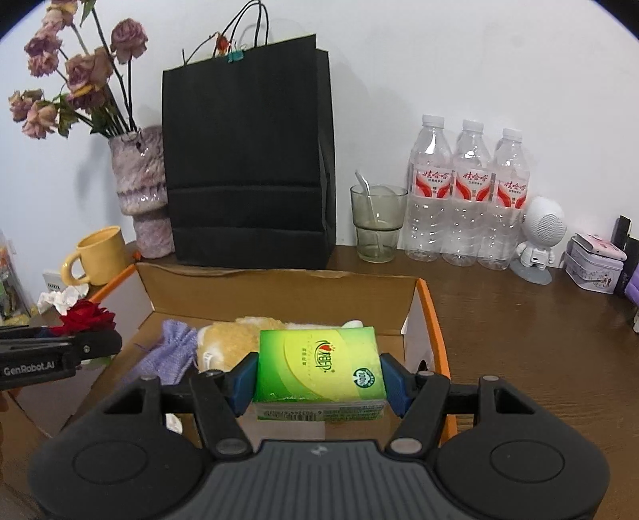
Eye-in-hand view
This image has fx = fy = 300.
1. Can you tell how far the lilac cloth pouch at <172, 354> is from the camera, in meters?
0.245 meters
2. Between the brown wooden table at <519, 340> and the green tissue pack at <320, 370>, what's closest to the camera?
the green tissue pack
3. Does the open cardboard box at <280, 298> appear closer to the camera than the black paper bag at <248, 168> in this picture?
yes
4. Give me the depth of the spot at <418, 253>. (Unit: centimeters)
45.7 centimeters
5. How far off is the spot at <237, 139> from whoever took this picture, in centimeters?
35.4 centimeters
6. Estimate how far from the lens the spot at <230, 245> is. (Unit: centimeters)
43.3 centimeters
